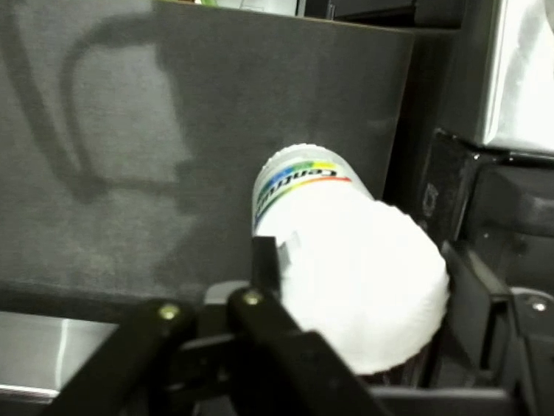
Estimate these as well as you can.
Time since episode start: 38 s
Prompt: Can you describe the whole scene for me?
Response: A white bottle with a rainbow stripe and Centrum lettering lies at the center, its ribbed cap toward the camera and partly washed out by bright light. Black gripper parts come in from the bottom edge and a dark grey panel with shadows on it is behind. Shiny metal and black hardware is on the right.

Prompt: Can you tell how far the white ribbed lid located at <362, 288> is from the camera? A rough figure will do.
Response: 16 cm

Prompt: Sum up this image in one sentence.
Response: A white Centrum bottle with a ribbed cap sits by the black gripper fingers, against a dark grey surface.

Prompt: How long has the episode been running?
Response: 38 seconds

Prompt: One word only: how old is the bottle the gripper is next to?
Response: Unknown

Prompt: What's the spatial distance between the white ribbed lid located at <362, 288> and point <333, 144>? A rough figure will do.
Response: 13 cm

